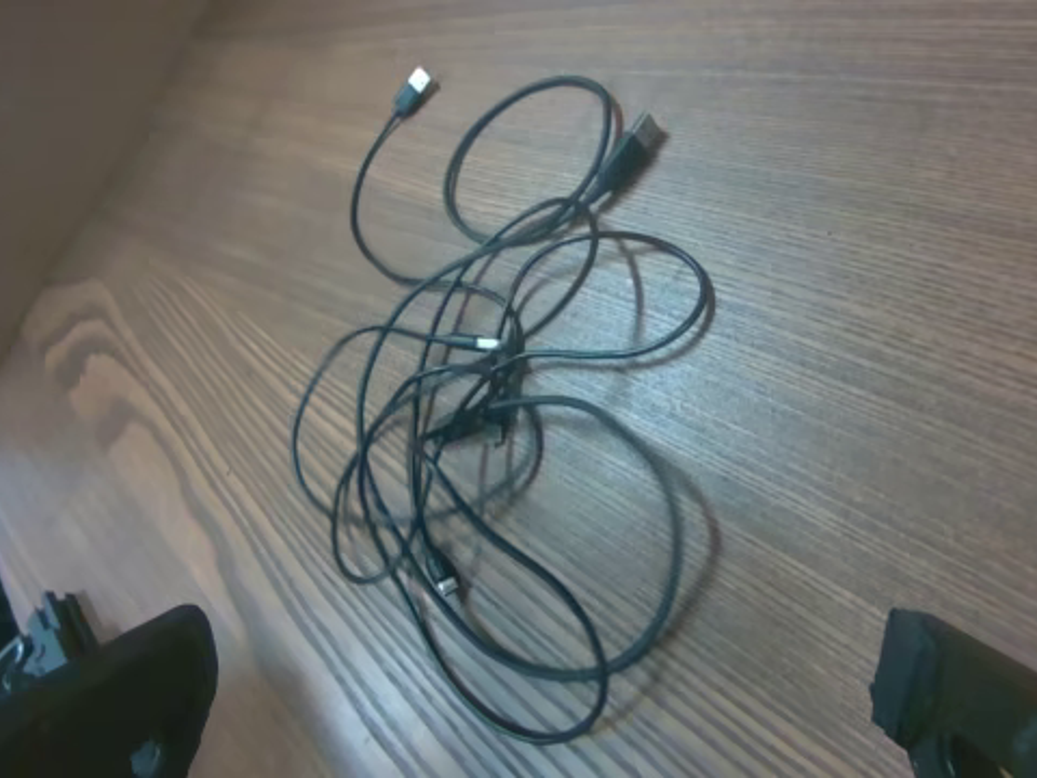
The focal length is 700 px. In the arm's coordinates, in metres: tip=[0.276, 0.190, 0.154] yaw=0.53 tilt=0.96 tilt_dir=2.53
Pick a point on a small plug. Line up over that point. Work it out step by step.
Small plug: at (418, 85)
Going straight down, the gripper lands at: (818, 675)
Gap right in the image ≈ -0.206 m
Gap up in the image ≈ 0.365 m
Image right, in the arm's axes = (cos(yaw), sin(yaw)) = (cos(0.53), sin(0.53)) = (0.863, 0.506)
Image up, in the arm's axes = (-sin(yaw), cos(yaw)) = (-0.506, 0.863)
Move = gap right * image right + gap up * image up = -0.206 * (0.863, 0.506) + 0.365 * (-0.506, 0.863) = (-0.362, 0.211) m
Target = tip + move = (0.276, 0.190) + (-0.362, 0.211) = (-0.086, 0.401) m
Distance to move = sqrt((-0.362)^2 + 0.211^2) = 0.419 m
Lined up already (within 0.02 m)? 0.419 >= 0.02, so no
